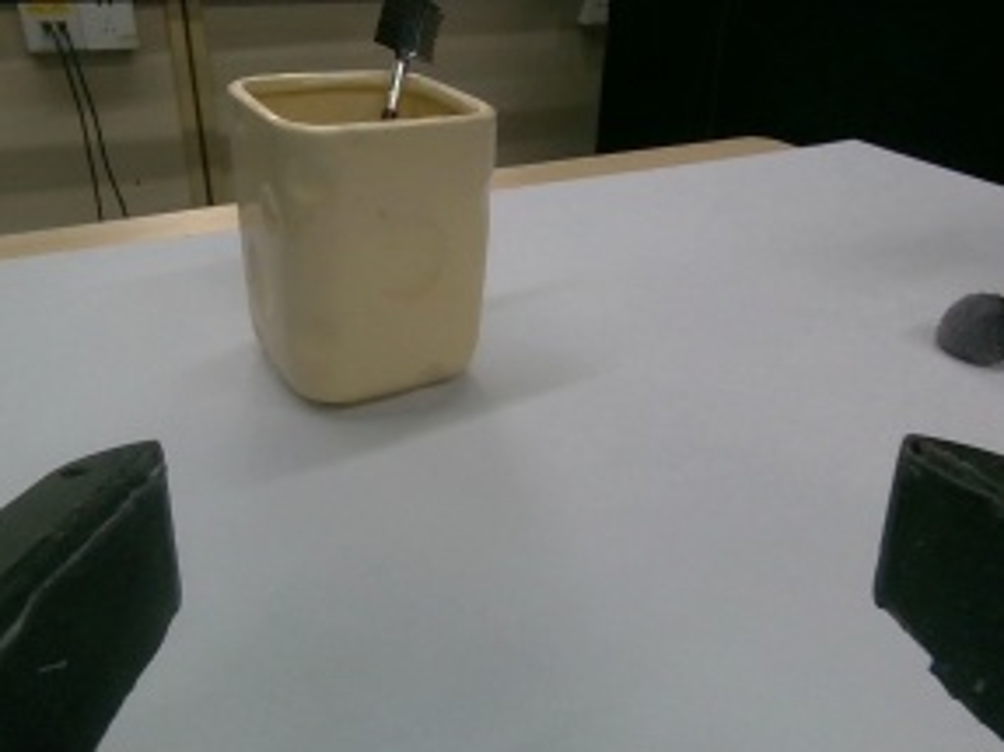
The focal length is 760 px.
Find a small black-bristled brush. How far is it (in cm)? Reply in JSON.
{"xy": [397, 40], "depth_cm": 30.3}
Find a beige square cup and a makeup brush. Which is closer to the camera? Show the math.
Beige square cup: at (362, 187), depth ≈ 24.9 cm
Makeup brush: at (988, 323), depth ≈ 35.2 cm
Comparison: 24.9 < 35.2
Answer: beige square cup
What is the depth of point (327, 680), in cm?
20.2
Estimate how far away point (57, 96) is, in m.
1.269
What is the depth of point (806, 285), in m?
0.426
